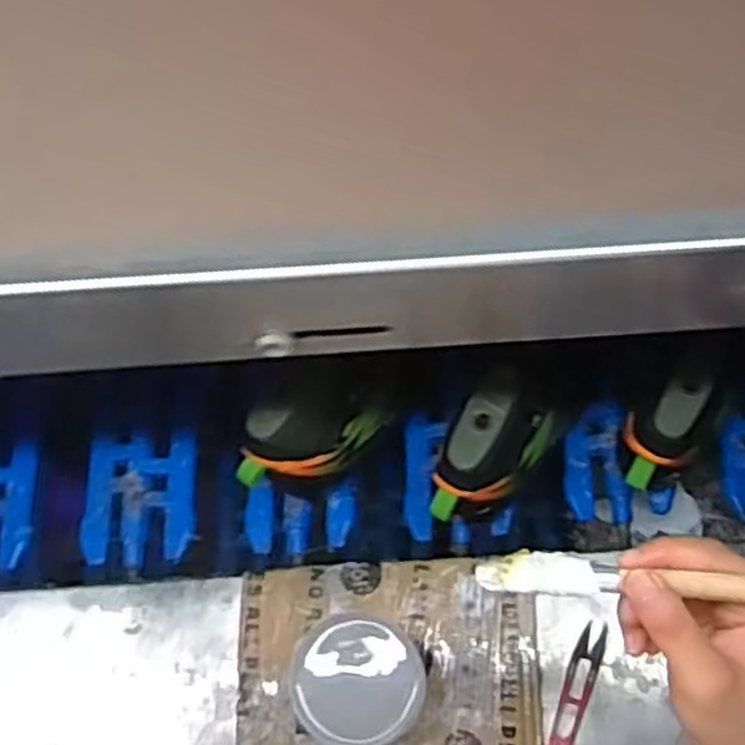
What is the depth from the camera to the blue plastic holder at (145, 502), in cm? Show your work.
Edges: (138, 433), (138, 574)
Real span across the view: about 12.2 cm
Span in the image = 574 - 433 = 141 px
Focal length: about 850 px
Depth = focal length * real span / span in the image = 850 * 12.2 / 141 = 73.5 cm
